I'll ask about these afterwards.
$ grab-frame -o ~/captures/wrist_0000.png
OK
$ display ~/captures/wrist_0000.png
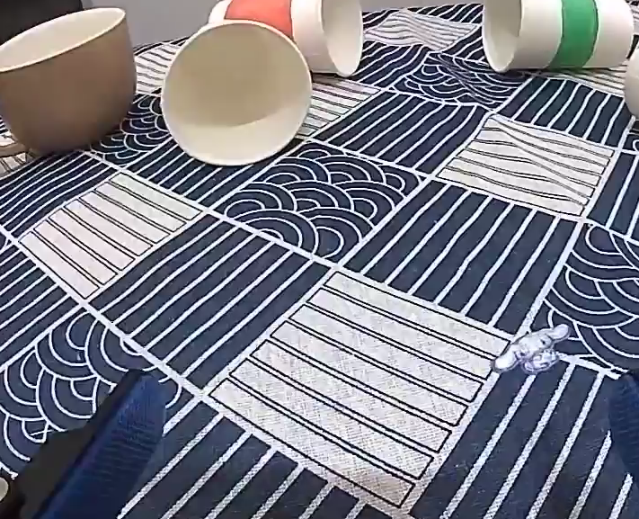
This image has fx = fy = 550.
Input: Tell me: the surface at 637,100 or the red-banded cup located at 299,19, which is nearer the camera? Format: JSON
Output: {"value": "surface at 637,100"}
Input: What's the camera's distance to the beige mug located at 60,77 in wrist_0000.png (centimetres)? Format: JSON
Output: {"value_cm": 27.9}
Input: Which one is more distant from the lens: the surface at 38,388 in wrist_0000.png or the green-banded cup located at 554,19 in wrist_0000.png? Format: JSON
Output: {"value": "green-banded cup located at 554,19 in wrist_0000.png"}
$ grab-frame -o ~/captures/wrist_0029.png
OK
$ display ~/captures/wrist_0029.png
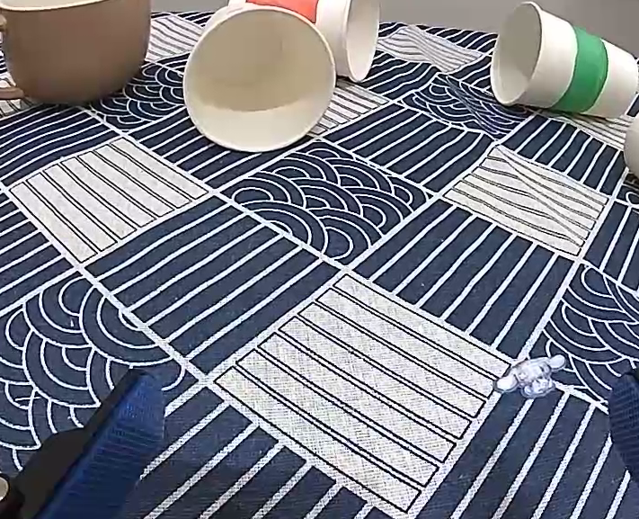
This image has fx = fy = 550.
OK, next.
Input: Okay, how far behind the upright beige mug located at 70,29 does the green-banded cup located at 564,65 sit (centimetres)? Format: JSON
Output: {"value_cm": 5.4}
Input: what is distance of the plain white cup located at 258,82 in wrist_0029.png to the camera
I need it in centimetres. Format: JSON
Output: {"value_cm": 27.7}
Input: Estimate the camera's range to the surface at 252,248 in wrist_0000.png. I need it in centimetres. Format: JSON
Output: {"value_cm": 23.3}
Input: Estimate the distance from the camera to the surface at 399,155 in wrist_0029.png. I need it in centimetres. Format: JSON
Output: {"value_cm": 29.2}
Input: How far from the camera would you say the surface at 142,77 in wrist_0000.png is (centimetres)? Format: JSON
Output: {"value_cm": 40.2}
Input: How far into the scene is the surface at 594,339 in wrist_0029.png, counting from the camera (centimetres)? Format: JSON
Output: {"value_cm": 19.9}
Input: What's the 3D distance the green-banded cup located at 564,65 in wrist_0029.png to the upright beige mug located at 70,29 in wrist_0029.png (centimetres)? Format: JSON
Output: {"value_cm": 29.9}
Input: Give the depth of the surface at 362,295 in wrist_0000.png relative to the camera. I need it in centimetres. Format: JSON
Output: {"value_cm": 20.6}
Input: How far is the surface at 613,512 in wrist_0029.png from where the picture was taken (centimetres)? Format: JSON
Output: {"value_cm": 14.3}
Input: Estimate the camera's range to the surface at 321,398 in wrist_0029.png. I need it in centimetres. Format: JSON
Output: {"value_cm": 17.4}
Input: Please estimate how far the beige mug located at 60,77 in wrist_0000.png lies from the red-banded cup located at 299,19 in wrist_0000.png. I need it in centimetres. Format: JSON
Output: {"value_cm": 14.8}
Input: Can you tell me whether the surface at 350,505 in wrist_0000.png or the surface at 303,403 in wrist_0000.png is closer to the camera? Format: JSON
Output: {"value": "surface at 350,505 in wrist_0000.png"}
